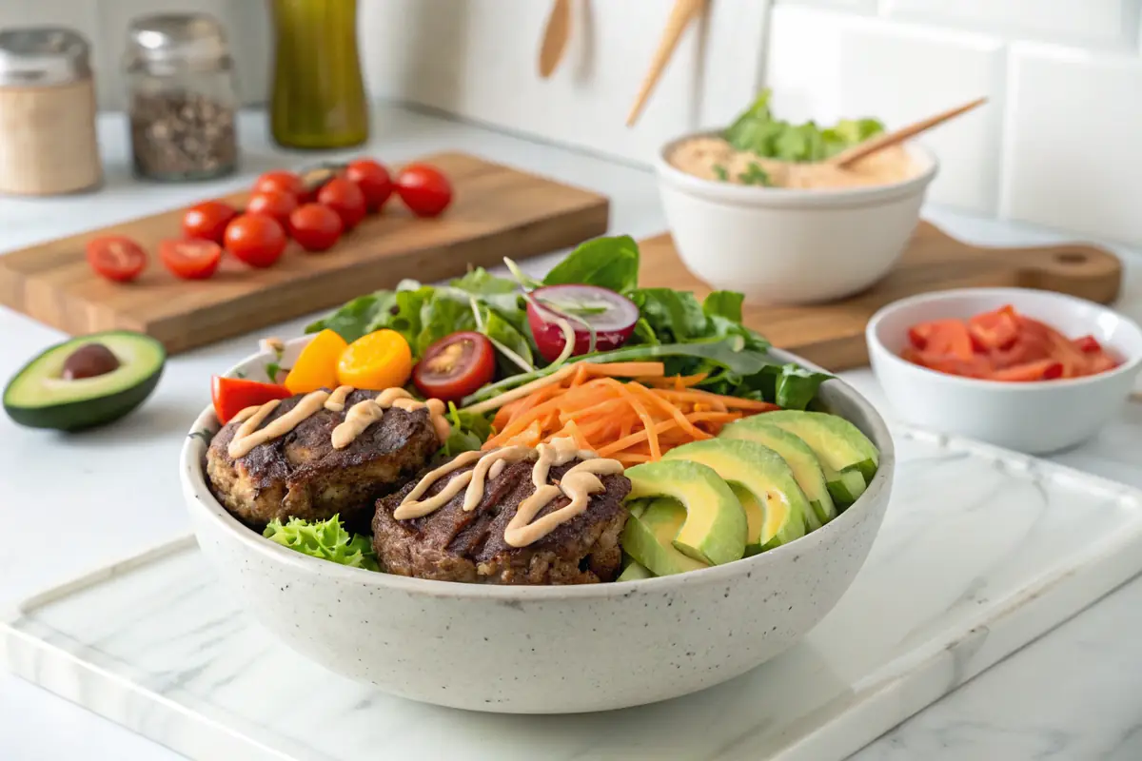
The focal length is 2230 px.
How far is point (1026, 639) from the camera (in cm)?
76.9
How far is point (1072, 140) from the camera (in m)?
1.12
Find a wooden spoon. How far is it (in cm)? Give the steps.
Position in the image: (898, 135)
Edges: (824, 162), (987, 99)
Span in pixels = sqrt((987 - 824)**2 + (162 - 99)**2) = 175 px
Actual span ~ 8.0 cm
Distance = focal length * actual span / span in pixels = 2230 * 8.0 / 175 = 101.9 cm
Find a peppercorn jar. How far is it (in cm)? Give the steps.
Position in the image: (181, 98)
Edges: (171, 13), (189, 179)
Span in pixels = sqrt((189 - 171)**2 + (179 - 13)**2) = 167 px
Actual span ~ 9.5 cm
Distance = focal length * actual span / span in pixels = 2230 * 9.5 / 167 = 126.9 cm
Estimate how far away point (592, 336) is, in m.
0.81
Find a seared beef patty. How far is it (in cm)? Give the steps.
Position in the image: (484, 534)
Edges: (372, 541), (621, 532)
Span in pixels = sqrt((621 - 372)**2 + (541 - 532)**2) = 249 px
Actual span ~ 7.6 cm
Distance = focal length * actual span / span in pixels = 2230 * 7.6 / 249 = 68.1 cm
